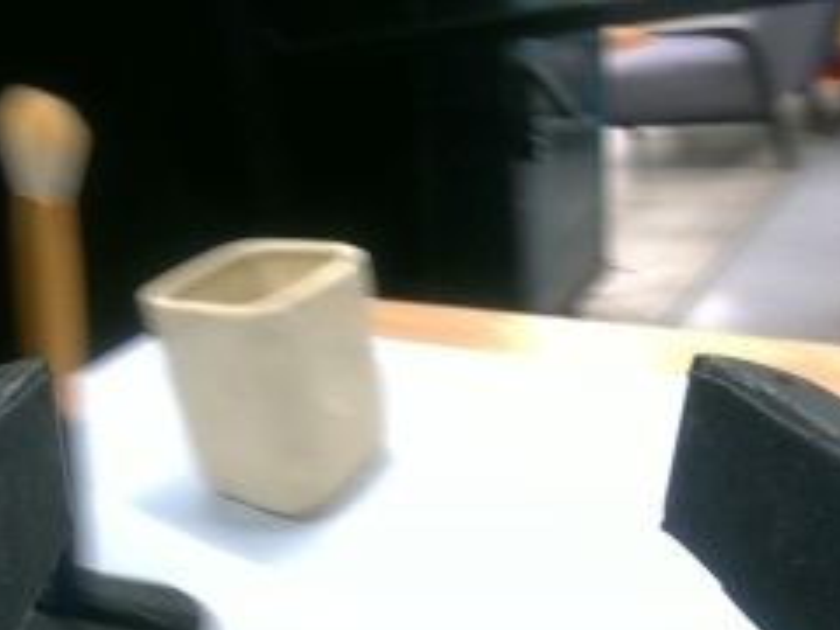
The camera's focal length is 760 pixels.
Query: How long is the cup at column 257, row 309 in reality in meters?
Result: 0.134
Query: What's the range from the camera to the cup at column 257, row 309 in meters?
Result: 0.301
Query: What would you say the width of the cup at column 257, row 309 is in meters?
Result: 0.091
